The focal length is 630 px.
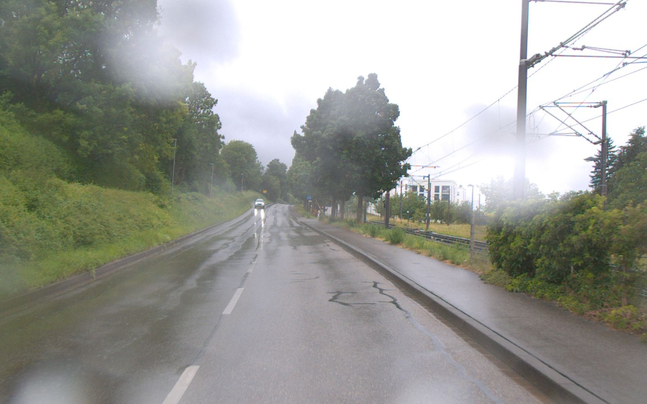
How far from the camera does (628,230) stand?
26.6ft

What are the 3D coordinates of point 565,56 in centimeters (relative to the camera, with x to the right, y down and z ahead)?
(627, -359, 1649)

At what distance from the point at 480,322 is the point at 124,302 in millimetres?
5617

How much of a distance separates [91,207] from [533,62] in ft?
41.2

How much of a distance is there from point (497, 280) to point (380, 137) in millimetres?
33191

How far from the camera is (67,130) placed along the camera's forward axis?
37.2 meters

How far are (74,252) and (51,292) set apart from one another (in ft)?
13.1

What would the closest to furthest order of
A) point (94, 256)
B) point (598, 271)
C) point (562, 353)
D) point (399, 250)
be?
point (562, 353), point (598, 271), point (94, 256), point (399, 250)

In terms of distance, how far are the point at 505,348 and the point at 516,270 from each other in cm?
545

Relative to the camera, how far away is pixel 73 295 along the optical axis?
40.4 feet

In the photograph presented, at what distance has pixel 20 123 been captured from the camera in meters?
34.3

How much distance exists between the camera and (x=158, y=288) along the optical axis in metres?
12.1

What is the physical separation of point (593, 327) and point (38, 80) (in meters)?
41.6

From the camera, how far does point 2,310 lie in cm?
894

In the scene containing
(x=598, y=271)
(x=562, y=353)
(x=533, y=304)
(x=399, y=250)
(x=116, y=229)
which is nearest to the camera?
(x=562, y=353)

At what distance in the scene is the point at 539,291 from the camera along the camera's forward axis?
10205 mm

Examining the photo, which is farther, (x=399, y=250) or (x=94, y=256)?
(x=399, y=250)

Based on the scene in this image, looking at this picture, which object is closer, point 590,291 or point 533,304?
point 590,291

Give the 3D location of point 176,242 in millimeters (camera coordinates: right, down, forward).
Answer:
(-5855, 1544, 25208)

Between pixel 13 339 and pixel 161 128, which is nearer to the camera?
pixel 13 339

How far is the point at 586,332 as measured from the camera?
730cm

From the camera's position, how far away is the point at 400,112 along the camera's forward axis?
43.8 meters

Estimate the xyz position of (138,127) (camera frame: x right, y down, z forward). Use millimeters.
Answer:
(-12564, -4831, 43041)
